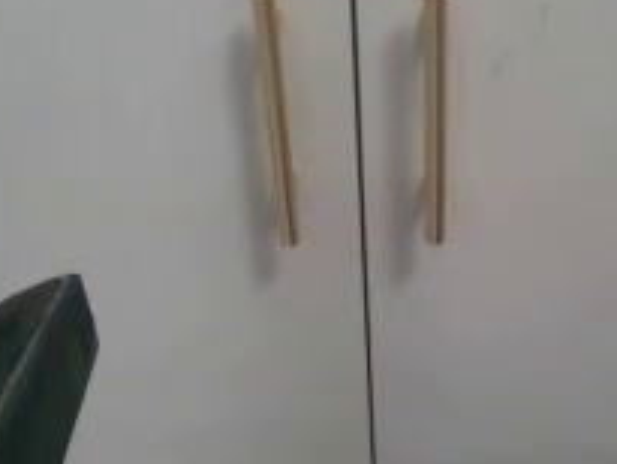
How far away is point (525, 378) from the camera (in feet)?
2.04

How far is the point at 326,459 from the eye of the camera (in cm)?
67.4

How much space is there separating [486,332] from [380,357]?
0.222 feet

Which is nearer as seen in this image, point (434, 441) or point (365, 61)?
point (365, 61)

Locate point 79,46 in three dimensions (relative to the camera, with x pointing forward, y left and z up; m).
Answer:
(0.506, 0.110, 0.088)

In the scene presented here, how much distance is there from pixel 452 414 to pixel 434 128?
0.23 meters

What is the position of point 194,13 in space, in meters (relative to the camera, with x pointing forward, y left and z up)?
(0.493, 0.053, 0.102)

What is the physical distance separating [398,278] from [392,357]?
6.2cm

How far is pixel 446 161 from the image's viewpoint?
53.2 centimetres

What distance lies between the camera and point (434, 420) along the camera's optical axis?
2.124 ft

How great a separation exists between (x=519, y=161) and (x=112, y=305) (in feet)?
0.83

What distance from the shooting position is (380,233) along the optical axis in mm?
562

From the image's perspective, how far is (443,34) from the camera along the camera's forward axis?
0.46 metres

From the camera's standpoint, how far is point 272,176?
0.54 m

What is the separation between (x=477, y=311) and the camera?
59.1 centimetres

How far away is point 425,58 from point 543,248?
0.15m

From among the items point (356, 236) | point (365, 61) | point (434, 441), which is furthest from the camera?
point (434, 441)

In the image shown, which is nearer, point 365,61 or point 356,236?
point 365,61

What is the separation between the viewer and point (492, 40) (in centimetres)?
49.2

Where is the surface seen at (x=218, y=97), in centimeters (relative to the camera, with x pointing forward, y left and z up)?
(51.8, 4.5, 6.6)

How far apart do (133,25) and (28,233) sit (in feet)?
0.48

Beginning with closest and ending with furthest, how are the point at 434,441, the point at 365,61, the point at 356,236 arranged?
1. the point at 365,61
2. the point at 356,236
3. the point at 434,441
